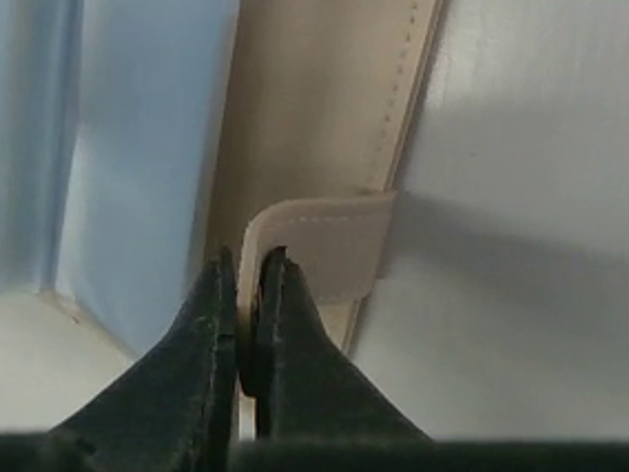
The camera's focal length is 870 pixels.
3D distance between the spot at pixel (375, 236) and the spot at pixel (386, 220): 0.3 centimeters
viewer distance to the spot at pixel (304, 158): 16.5 centimeters
the spot at pixel (209, 40) depth estimate: 15.5 centimeters
